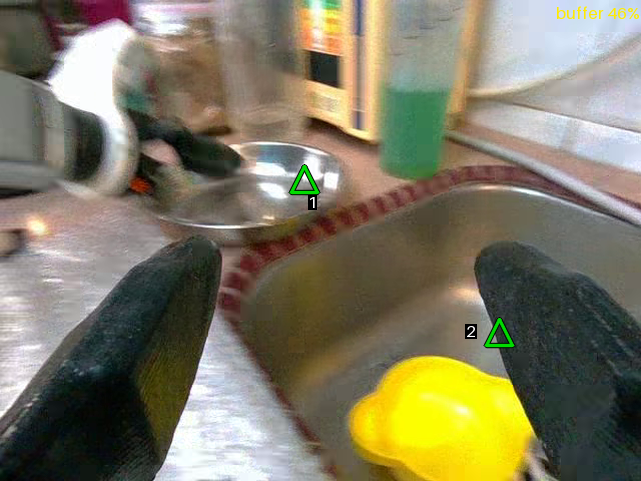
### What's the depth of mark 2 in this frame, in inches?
In this image, the depth of mark 2 is roughly 3.6 inches.

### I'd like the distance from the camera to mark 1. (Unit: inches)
The range from the camera to mark 1 is 14.9 inches.

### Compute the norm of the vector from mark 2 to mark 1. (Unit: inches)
The vector from mark 2 to mark 1 has a length of 11.9 inches.

